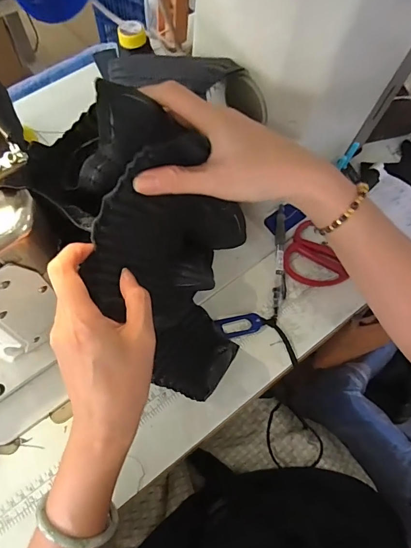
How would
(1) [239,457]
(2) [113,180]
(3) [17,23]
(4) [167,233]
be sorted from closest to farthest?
(2) [113,180]
(4) [167,233]
(1) [239,457]
(3) [17,23]

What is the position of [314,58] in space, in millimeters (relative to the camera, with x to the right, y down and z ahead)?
(78, -152, 299)

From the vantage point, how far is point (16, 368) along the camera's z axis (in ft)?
1.182

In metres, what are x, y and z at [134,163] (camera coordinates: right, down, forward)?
(-0.050, -0.075, 0.277)

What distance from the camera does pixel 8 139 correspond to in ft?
0.741

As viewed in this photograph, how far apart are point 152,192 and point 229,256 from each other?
0.176 metres

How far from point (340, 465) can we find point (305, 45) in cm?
49.6

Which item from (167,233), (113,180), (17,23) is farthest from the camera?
(17,23)

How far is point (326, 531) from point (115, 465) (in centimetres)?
26.8

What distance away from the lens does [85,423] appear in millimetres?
246

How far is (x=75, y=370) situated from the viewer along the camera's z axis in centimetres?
24.0

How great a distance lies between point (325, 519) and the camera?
0.391 meters

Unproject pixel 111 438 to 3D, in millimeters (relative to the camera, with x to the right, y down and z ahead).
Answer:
(-64, 113, 243)

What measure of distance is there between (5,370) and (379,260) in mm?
354

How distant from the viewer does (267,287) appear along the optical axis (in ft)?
1.393

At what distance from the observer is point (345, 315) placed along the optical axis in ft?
1.360

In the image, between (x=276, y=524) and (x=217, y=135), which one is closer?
(x=217, y=135)

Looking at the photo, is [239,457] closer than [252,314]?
No

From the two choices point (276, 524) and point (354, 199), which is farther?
point (276, 524)

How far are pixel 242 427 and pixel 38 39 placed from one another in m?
1.679

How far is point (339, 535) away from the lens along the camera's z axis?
365mm

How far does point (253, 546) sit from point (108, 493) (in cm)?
21.4

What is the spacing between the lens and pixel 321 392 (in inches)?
22.95
